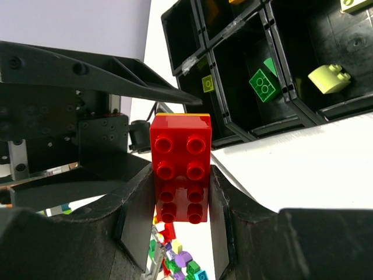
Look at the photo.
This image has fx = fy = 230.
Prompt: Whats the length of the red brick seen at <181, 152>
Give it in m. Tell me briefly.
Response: around 0.07 metres

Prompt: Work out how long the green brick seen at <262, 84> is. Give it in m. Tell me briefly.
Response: around 0.05 metres

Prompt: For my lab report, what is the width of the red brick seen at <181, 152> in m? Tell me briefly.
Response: About 0.03 metres across.

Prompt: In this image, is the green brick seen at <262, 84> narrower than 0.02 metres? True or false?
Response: false

